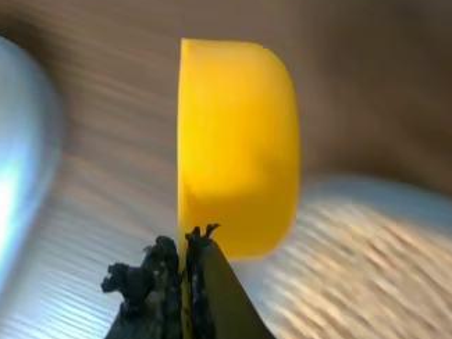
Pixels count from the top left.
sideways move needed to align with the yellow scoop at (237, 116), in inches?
0.7 in right
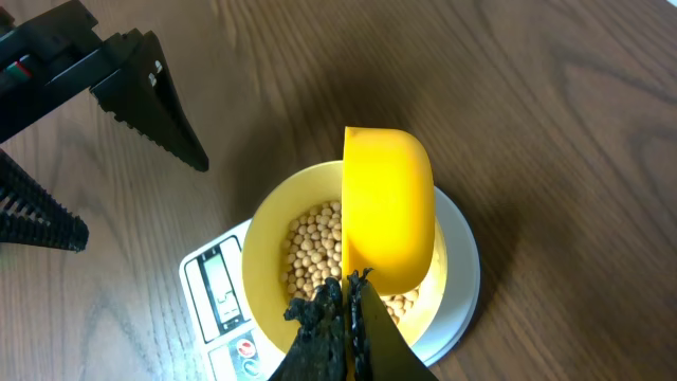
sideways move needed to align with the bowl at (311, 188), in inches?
0.6 in left
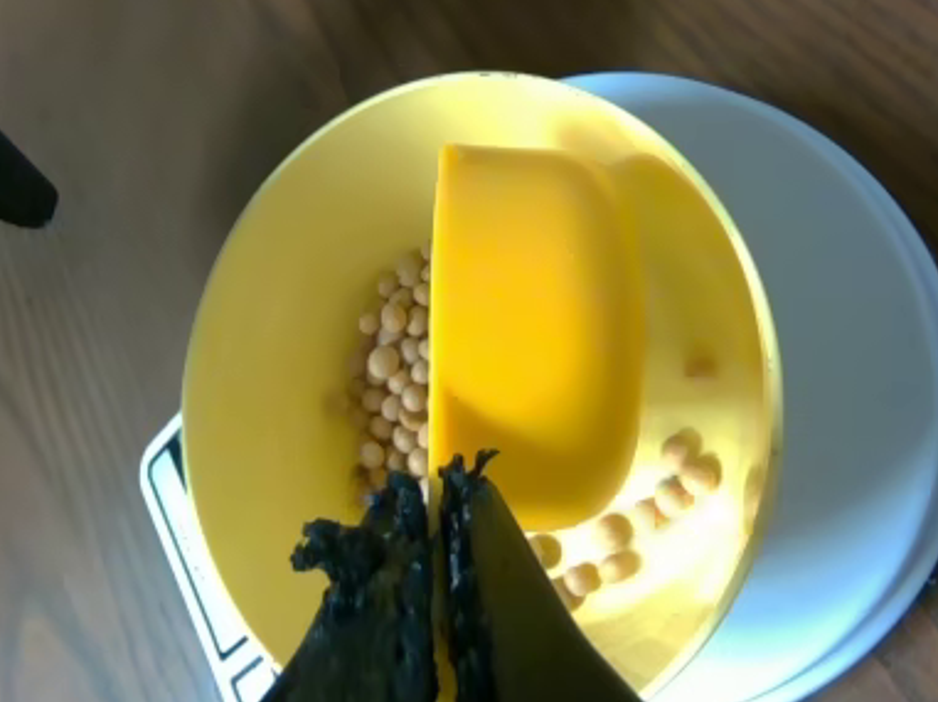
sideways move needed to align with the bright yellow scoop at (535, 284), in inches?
0.7 in right
